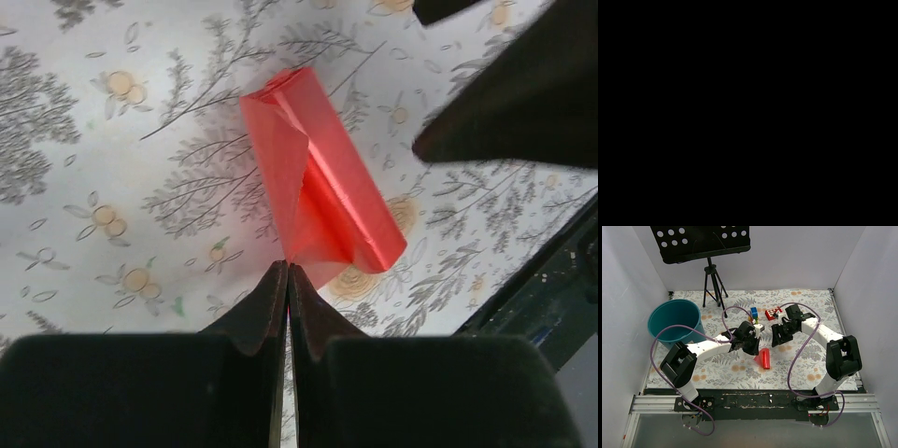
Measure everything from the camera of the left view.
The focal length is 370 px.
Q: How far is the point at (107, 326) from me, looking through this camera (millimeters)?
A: 188
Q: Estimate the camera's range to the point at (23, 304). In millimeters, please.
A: 172
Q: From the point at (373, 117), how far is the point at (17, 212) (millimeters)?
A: 185
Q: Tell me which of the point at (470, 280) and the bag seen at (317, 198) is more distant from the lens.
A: point at (470, 280)
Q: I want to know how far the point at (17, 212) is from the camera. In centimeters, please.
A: 16.1
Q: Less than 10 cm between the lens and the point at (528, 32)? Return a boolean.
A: True
